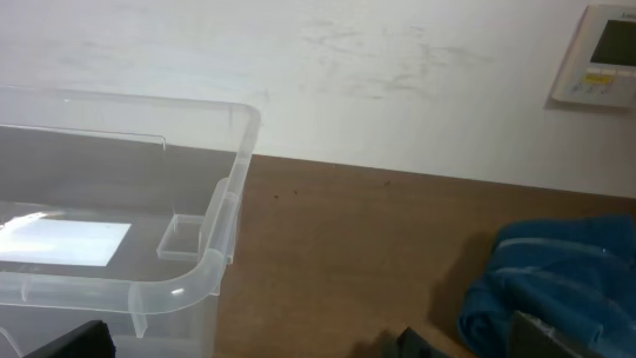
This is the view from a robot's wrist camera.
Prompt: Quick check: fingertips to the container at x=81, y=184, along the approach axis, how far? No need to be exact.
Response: Close to 0.32 meters.

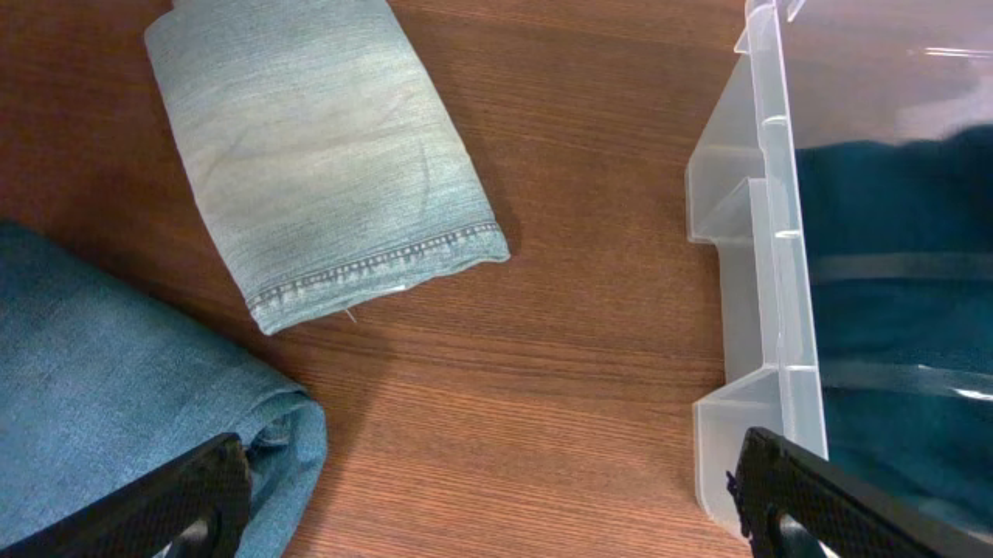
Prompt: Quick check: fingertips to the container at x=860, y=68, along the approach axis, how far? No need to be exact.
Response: Close to 0.23 meters.

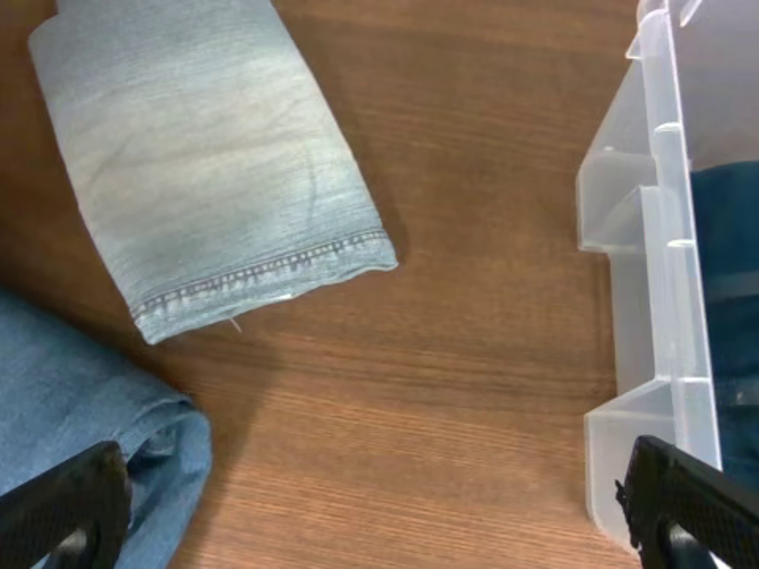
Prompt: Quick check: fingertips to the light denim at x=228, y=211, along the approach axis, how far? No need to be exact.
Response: Close to 0.21 meters.

